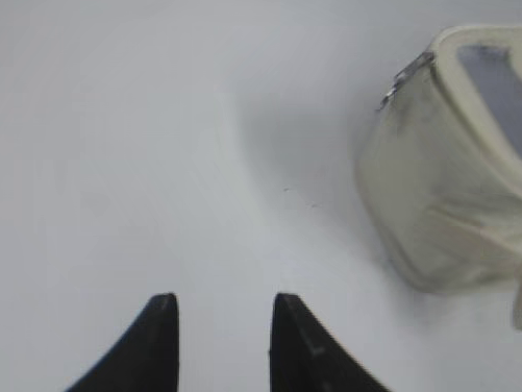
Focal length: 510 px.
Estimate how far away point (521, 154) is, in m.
0.307
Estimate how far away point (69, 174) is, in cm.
42.8
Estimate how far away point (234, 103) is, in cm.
49.6
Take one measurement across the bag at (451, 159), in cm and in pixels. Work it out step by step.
Real size ≈ 18.8 cm
Endpoints: (451, 29), (451, 290)
Size in the image = 290 - 29 = 261 px
